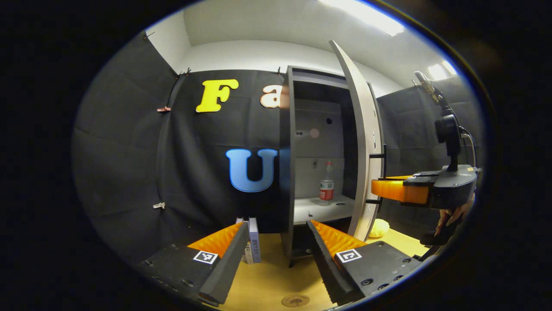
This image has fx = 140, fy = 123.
Which is nearer in depth, the spot at <205, 90> or the spot at <348, 108>?

spot at <348, 108>

Which is nearer in depth, the spot at <307, 124> or the spot at <277, 214>?

spot at <307, 124>

What's the range from the camera to the spot at <305, 169>? (in inches)

29

